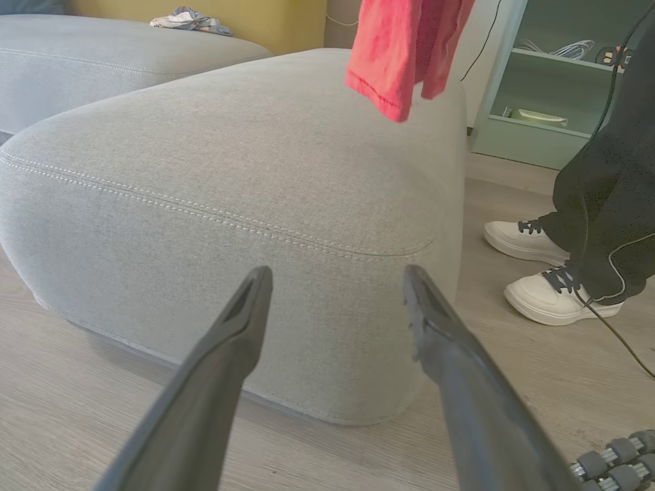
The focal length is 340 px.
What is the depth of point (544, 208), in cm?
115.4
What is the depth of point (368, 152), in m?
0.375
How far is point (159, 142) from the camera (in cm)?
34.9
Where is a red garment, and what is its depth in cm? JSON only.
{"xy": [408, 33], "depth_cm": 24.2}
